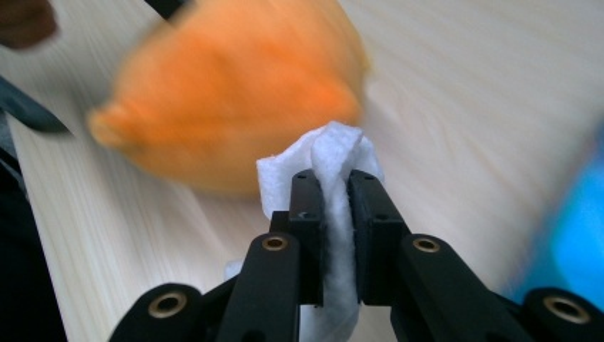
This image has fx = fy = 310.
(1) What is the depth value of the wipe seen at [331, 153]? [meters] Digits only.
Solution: 0.099
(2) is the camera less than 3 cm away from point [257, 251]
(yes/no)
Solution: no
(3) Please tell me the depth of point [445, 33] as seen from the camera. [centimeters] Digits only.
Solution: 28.6
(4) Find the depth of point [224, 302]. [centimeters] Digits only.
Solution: 6.3
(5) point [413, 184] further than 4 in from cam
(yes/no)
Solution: yes
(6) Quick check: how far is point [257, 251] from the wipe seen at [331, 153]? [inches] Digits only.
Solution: 1.7
